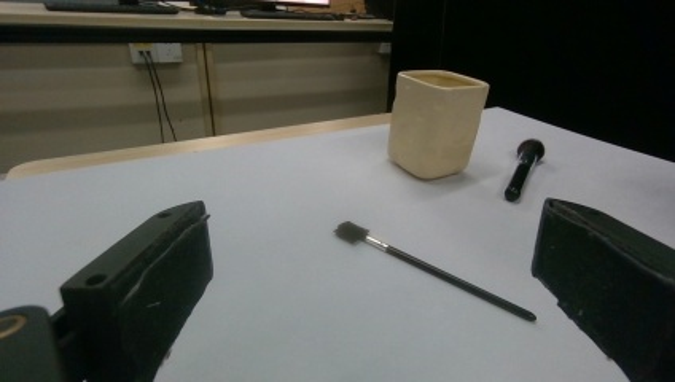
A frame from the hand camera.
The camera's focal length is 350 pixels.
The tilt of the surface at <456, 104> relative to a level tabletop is 88 deg.
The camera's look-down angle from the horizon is 30 deg.
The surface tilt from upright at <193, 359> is 90 deg.
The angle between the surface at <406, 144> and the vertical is 2 deg.
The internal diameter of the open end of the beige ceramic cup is 8.1 centimeters.
